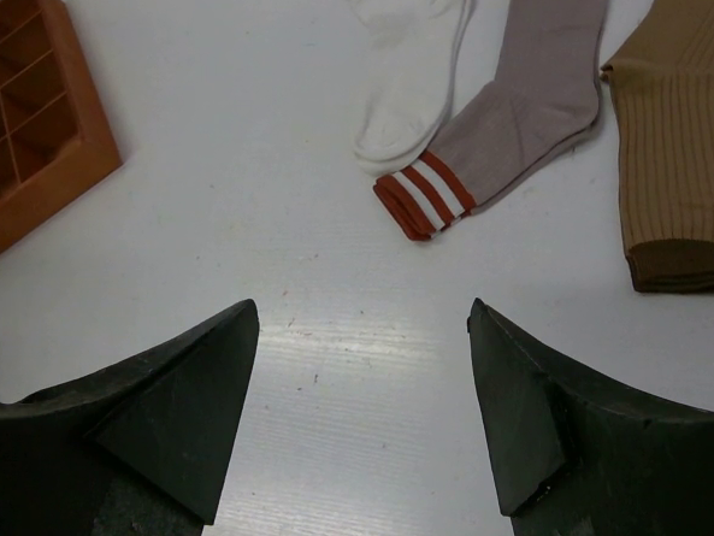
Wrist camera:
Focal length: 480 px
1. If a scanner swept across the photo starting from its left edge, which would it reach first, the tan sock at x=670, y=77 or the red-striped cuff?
the red-striped cuff
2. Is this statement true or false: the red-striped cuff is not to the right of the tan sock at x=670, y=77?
true
